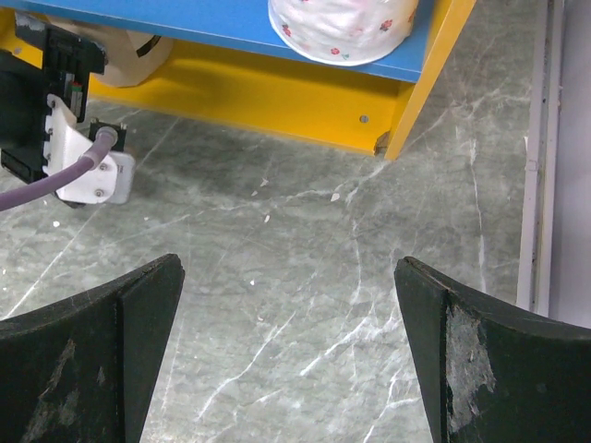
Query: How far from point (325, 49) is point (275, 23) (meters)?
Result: 0.046 meters
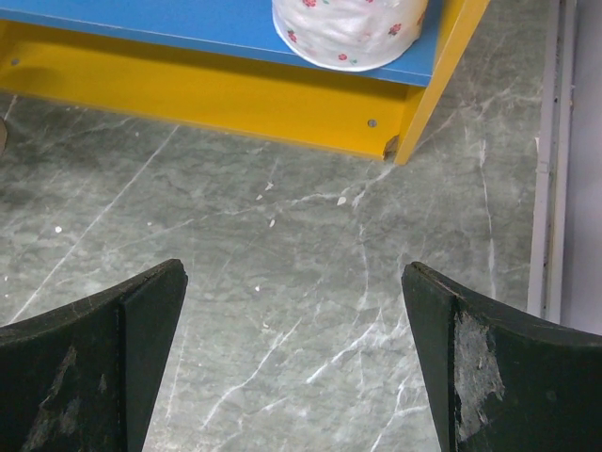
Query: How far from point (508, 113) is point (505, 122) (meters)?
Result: 0.013 meters
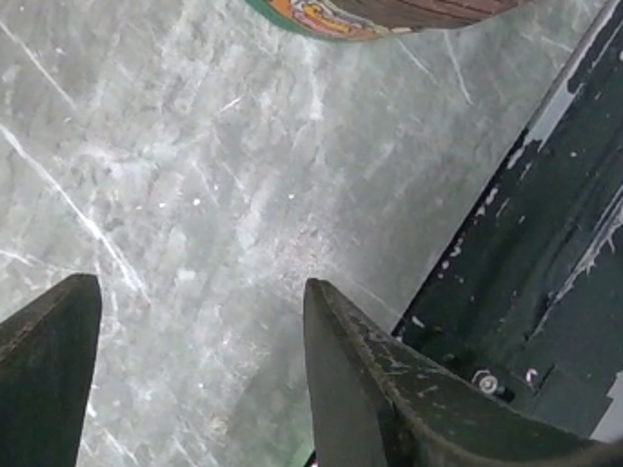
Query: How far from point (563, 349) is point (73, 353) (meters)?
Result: 0.311 meters
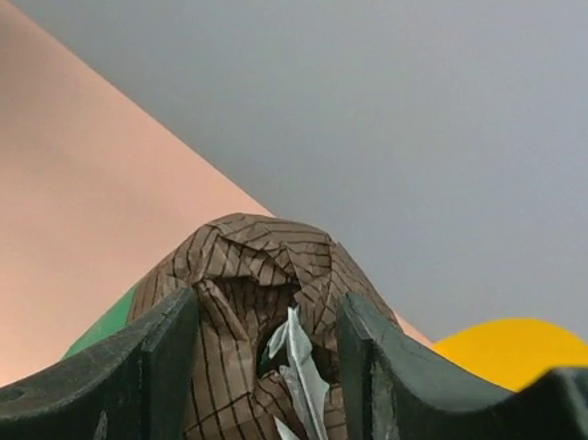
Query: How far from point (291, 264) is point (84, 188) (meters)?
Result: 0.186 meters
